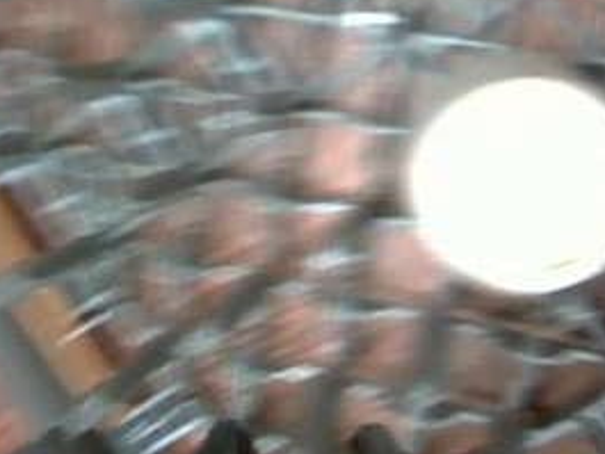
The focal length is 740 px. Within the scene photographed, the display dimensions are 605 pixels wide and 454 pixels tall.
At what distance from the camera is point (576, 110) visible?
20.2 centimetres

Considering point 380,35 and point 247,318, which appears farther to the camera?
point 247,318

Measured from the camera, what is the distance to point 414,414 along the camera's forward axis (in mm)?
325

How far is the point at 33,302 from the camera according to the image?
1.102 feet

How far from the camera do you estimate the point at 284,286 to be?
32.9cm

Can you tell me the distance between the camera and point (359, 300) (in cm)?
32.2

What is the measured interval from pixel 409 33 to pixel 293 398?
0.548ft

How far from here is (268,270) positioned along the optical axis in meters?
0.33

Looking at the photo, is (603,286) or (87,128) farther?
(87,128)

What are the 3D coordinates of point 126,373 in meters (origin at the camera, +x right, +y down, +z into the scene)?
(-0.081, 0.067, 0.344)

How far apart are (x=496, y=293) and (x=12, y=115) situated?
0.745 ft

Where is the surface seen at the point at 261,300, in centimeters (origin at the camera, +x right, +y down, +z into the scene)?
(-1.8, 3.2, 33.3)

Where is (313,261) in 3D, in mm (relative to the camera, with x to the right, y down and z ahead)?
(5, 15, 323)

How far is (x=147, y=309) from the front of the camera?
13.44 inches

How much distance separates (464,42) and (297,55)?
6.8cm

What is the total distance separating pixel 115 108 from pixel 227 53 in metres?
0.06

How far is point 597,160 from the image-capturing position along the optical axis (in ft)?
0.67

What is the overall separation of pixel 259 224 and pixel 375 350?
0.244 feet

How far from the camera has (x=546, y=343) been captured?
0.997 ft

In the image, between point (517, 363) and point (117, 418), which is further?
point (117, 418)

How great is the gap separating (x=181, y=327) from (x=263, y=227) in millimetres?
61
